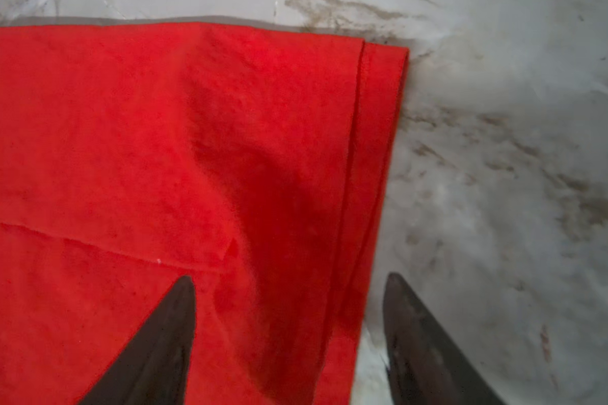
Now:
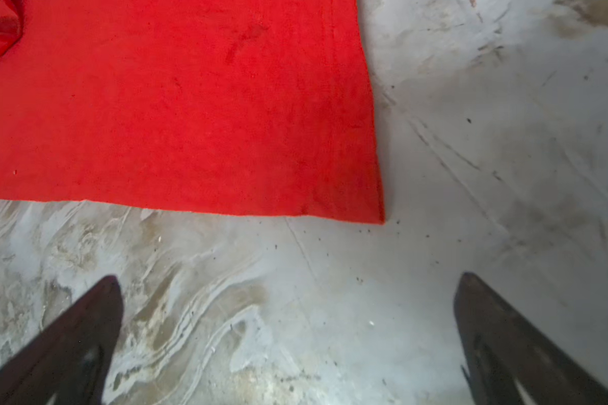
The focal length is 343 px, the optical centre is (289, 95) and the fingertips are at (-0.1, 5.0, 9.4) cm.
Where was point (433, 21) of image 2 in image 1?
[490, 354]
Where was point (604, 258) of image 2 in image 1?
out of view
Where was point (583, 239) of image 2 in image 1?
out of view
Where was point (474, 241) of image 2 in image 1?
out of view
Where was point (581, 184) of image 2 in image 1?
out of view
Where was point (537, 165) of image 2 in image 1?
out of view
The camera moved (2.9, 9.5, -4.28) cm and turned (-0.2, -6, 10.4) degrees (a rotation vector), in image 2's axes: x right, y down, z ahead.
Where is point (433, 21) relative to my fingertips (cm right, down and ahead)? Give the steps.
In image 1: (490, 354)
Lens distortion: small
Corrected for the turn = (490, 354) rotated by (0.2, 6, -10.4) degrees = (589, 326)
Parallax in y = 326 − 21 = 305 px
Pixels from centre = 326 − 95 = 231 px
Depth = (focal length × move down − pixels from centre × move ahead) / parallax = (343 × 9.5 − 231 × (-4.28)) / 305 = (3258.5 − (-988.68)) / 305 = 4247.18 / 305 = 13.9 cm
Right of the camera ≈ 5.8 cm
Down from the camera ≈ -2.8 cm
Offset = (right, down, depth) − fingertips = (5.8, -2.8, 13.9) − (-0.1, 5.0, 9.4) = (5.9, -7.8, 4.5) cm
Between the fingers? no
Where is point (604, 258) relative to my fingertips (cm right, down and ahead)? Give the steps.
In image 1: out of view, so can't triangulate
Depth by eye ≈ 10.6 cm
Right of the camera ≈ 9.8 cm
Down from the camera ≈ 4.7 cm
Offset = (right, down, depth) − fingertips = (9.8, 4.7, 10.6) − (-0.1, 5.0, 9.4) = (9.9, -0.3, 1.2) cm
Between the fingers? no
